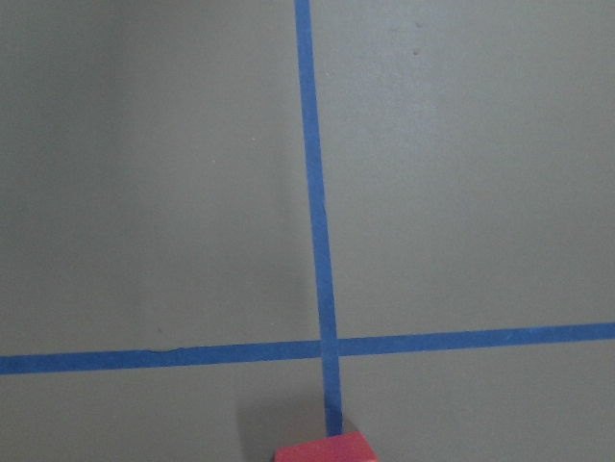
i need the depth for pixel (258, 92)
Measure in centimetres. Round it. 29 cm.
i need the depth for pixel (160, 359)
Measure in centimetres. Round it. 25 cm.
i need the depth for pixel (601, 307)
Measure in centimetres. Round it. 28 cm.
i need the depth for pixel (207, 192)
Measure in centimetres. Round it. 27 cm.
i need the depth for pixel (323, 391)
Measure in centimetres. Round it. 26 cm.
i need the depth for pixel (209, 318)
Measure in centimetres. Round it. 26 cm.
Pixel (236, 319) is how far from the camera? Measure in centimetres. Round it. 26 cm.
